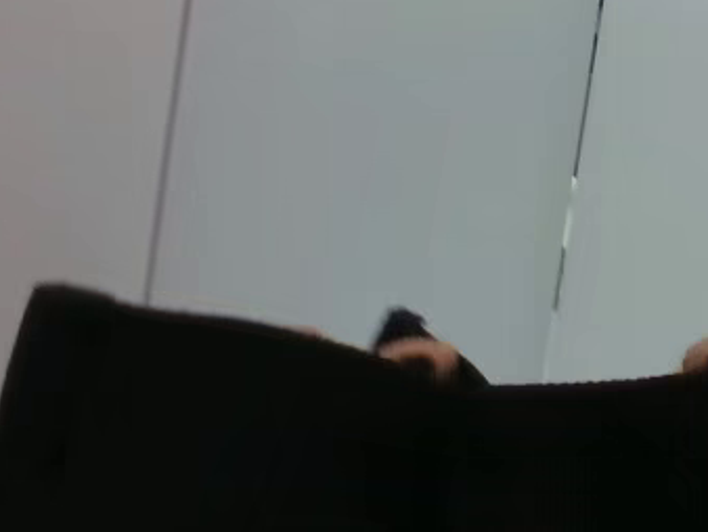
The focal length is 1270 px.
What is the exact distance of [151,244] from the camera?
55.2 centimetres

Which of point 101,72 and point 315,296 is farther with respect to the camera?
point 315,296

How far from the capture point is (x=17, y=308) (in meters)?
0.497

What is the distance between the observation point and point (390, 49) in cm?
67.8

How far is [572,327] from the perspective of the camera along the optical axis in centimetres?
88.9

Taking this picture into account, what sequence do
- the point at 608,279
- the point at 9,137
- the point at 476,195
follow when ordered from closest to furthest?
the point at 9,137 → the point at 476,195 → the point at 608,279

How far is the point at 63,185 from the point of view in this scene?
50.8 cm

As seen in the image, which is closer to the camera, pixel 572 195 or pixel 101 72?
pixel 101 72

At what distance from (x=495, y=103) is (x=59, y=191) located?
34.9 centimetres

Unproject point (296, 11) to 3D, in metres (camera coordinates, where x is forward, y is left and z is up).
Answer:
(0.608, 0.027, 0.121)

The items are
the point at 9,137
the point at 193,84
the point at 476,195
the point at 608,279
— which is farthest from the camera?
the point at 608,279

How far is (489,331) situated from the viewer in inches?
32.26

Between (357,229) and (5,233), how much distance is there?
23.0cm

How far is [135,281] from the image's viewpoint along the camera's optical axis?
54.8 cm

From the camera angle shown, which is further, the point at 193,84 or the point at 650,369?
the point at 650,369

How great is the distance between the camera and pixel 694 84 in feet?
2.795

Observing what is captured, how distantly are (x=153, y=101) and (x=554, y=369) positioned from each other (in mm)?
445

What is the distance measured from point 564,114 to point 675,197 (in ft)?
0.312

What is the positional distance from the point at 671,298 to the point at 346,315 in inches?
10.93

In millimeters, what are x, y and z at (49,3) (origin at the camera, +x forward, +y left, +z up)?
(488, 113, 99)

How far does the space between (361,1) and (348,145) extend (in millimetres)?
74

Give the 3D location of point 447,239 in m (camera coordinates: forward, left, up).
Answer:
(0.758, -0.055, 0.016)

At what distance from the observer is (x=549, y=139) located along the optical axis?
85.5cm
